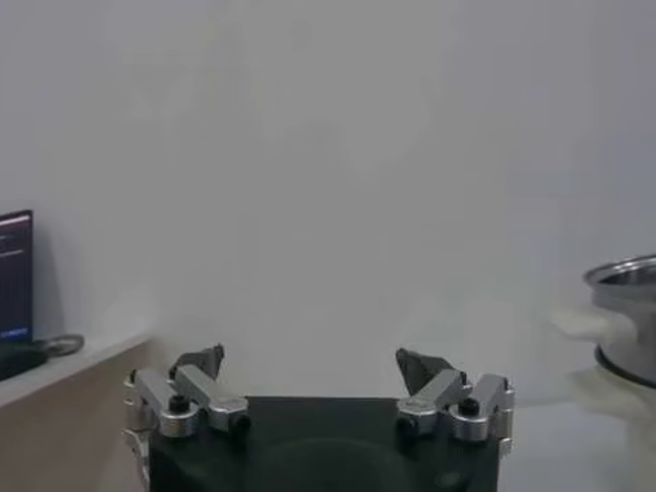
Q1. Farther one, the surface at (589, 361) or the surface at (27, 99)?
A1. surface at (27, 99)

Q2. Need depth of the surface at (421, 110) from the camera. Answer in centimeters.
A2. 71

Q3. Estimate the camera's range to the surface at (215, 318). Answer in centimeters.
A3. 75

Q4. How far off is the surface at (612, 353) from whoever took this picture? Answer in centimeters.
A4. 36

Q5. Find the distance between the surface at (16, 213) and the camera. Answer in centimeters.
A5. 79

